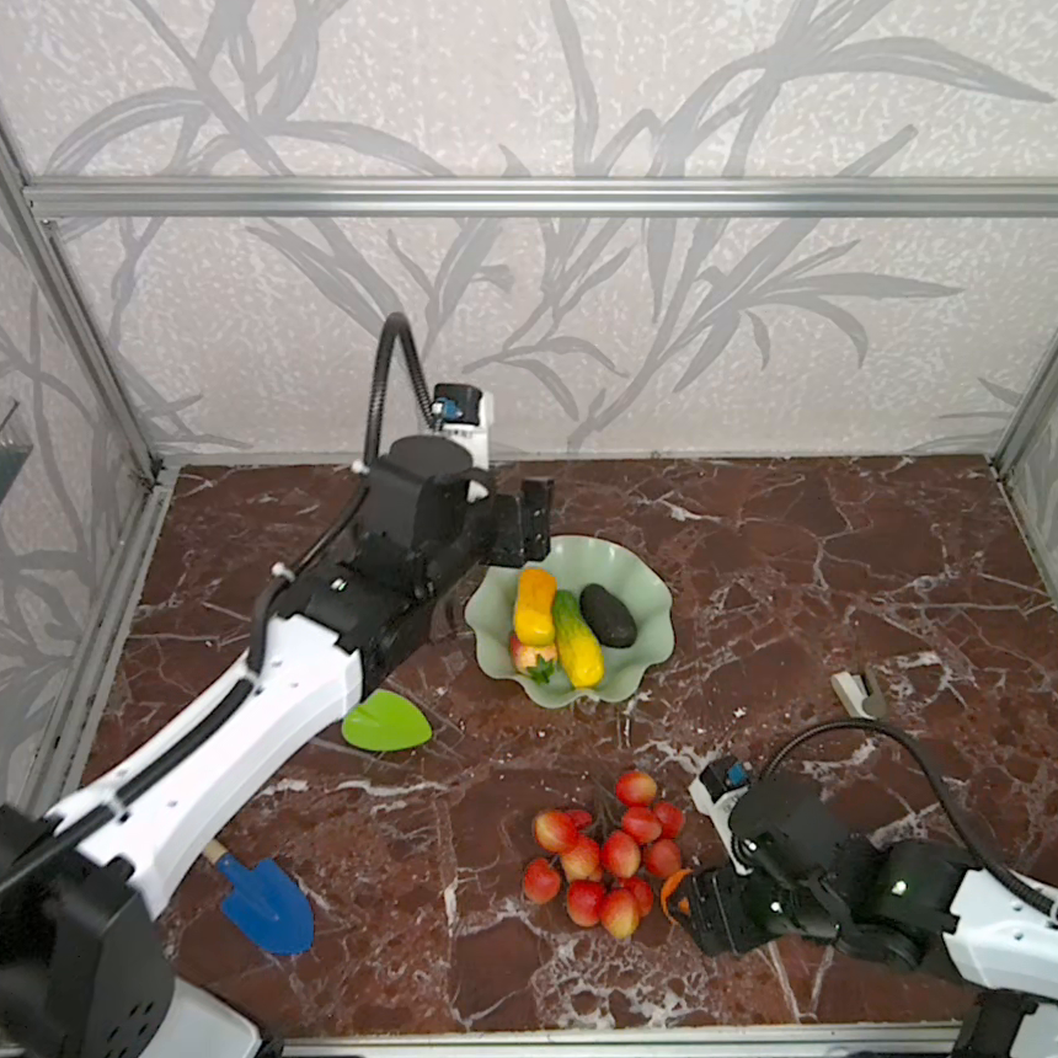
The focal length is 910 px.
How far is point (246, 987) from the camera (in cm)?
82.1
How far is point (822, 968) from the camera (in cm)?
83.0
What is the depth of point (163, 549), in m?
1.144
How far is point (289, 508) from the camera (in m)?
1.193
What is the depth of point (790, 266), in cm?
106.6
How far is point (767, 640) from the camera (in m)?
1.060
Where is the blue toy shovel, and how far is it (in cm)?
(263, 897), 86.0 cm
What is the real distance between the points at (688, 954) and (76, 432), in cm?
91.9
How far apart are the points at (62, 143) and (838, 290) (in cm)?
87.3
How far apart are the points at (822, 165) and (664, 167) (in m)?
0.168
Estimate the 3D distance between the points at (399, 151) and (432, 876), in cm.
73.7
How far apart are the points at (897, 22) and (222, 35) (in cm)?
63.9
